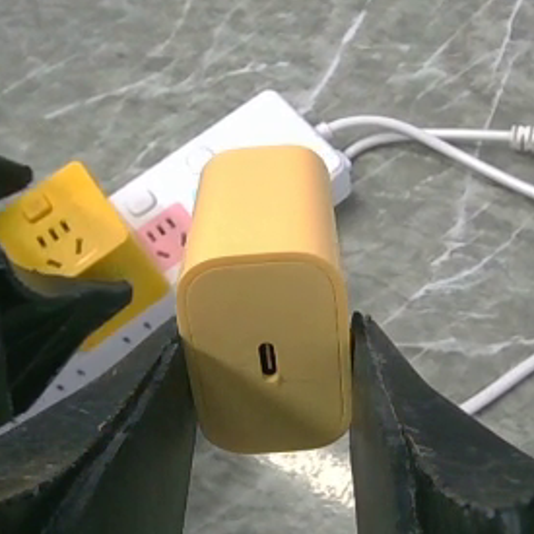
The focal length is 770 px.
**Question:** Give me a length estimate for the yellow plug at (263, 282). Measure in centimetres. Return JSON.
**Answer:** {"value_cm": 5.9}

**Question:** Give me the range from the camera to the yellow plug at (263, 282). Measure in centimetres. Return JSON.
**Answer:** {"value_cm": 12.1}

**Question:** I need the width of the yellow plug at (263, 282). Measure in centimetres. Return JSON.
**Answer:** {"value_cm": 2.7}

